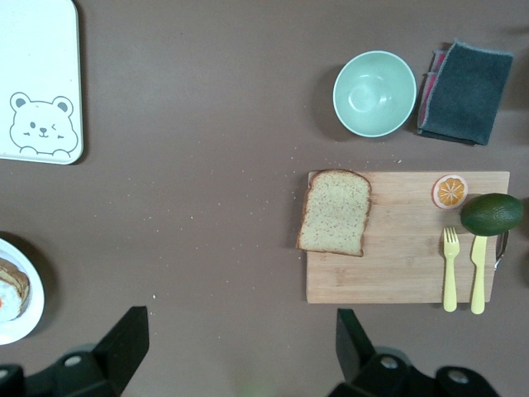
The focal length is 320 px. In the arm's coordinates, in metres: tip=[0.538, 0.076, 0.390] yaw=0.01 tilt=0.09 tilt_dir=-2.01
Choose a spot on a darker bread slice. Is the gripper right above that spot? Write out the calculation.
Darker bread slice: at (336, 206)
Where the gripper would land: (266, 190)
Offset right in the picture ~ 0.115 m
Offset up in the picture ~ -0.021 m
Picture right, in the arm's axes = (cos(yaw), sin(yaw)) = (cos(0.01), sin(0.01)) = (1.000, 0.010)
Picture up, in the arm's axes = (-sin(yaw), cos(yaw)) = (-0.010, 1.000)
Move = offset right * picture right + offset up * picture up = 0.115 * (1.000, 0.010) + (-0.021) * (-0.010, 1.000) = (0.115, -0.020) m
New position = tip + move = (0.538, 0.076) + (0.115, -0.020) = (0.653, 0.056) m
Length of the move = sqrt(0.115**2 + (-0.020)**2) = 0.117 m
Lined up (within 0.02 m)? 0.117 >= 0.02, so no
